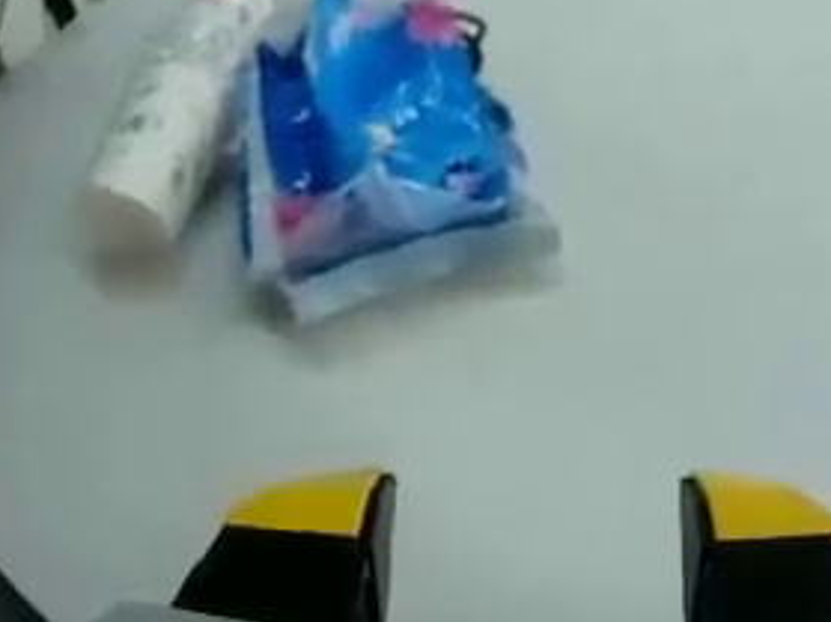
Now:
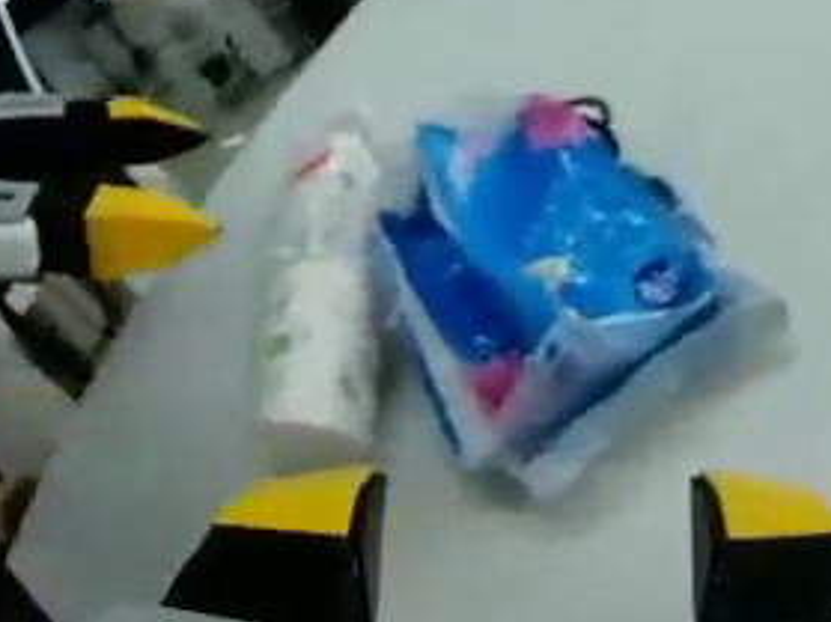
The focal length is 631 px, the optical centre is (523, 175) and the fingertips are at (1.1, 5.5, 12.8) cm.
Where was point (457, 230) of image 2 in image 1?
[317, 78]
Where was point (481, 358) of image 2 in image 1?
[294, 190]
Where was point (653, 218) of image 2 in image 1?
[483, 130]
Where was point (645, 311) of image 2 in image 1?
[441, 191]
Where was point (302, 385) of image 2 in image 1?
[140, 163]
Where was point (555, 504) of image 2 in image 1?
[309, 330]
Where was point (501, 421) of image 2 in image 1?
[289, 244]
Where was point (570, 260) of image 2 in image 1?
[400, 135]
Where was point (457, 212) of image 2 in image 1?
[323, 64]
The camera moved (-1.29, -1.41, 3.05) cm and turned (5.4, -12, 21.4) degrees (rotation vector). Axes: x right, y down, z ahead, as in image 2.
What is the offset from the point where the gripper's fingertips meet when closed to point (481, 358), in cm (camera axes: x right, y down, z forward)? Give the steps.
Match in image 1: (294, 190)
Lens distortion: small
Corrected for the turn = (294, 190) rotated by (-5.4, 12, -21.4) degrees = (461, 302)
Disparity in y = 302 - 358 = -56 px
Pixels from centre = 302 - 175 = 127 px
Depth = (focal length · move down - pixels from centre · move ahead) / disparity = (631 · (-1.41) - 127 · 3.05) / (-56) = (-889.71 - 387.35) / (-56) = -1277.06 / (-56) = 22.8 cm
Right of the camera ≈ -1.6 cm
Down from the camera ≈ 6.9 cm
From the fingertips = (right, down, depth) - fingertips = (-1.6, 6.9, 22.8) - (1.1, 5.5, 12.8) = (-2.7, 1.4, 10.0) cm
Between the fingers? no
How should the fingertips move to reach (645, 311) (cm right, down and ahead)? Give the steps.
Match in image 1: (441, 191)
Lens distortion: small
Corrected for the turn = (441, 191) rotated by (-5.4, 12, -21.4) degrees = (593, 254)
Disparity in y = 254 - 311 = -57 px
Pixels from centre = 254 - 175 = 79 px
Depth = (focal length · move down - pixels from centre · move ahead) / disparity = (631 · (-1.41) - 79 · 3.05) / (-57) = (-889.71 - 240.95) / (-57) = -1130.66 / (-57) = 19.8 cm
Right of the camera ≈ 4.0 cm
Down from the camera ≈ 4.4 cm
From the fingertips = (right, down, depth) - fingertips = (4.0, 4.4, 19.8) - (1.1, 5.5, 12.8) = (2.9, -1.1, 7.0) cm
Between the fingers? no
